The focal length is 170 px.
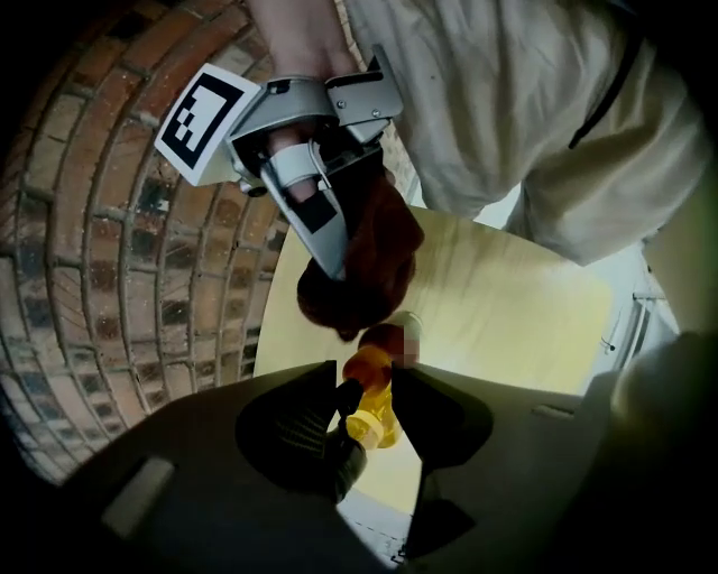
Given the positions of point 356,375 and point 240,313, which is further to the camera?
point 240,313

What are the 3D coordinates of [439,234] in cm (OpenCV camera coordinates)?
(11.3, -6.8, 22.6)

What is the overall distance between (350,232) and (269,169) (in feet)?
0.208

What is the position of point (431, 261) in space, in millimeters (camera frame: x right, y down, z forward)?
(100, -29, 229)

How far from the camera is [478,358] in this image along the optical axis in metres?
0.192

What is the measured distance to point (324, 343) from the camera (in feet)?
0.977

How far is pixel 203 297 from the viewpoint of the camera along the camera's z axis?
0.241 m

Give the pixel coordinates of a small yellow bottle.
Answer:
(373, 410)

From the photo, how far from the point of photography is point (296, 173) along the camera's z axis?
8.6cm

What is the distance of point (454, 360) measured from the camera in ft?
0.675

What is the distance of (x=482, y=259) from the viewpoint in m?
0.199

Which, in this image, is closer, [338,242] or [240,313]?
[338,242]

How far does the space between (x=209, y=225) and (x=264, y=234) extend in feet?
0.363

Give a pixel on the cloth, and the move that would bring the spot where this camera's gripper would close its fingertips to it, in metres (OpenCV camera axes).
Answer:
[377,264], offset (0.004, -0.066, 0.004)

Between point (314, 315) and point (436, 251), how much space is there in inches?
7.50

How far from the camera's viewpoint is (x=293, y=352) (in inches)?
13.00

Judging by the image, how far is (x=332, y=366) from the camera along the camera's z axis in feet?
0.309

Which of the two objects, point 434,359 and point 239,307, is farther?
point 239,307

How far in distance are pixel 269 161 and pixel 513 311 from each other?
293 millimetres
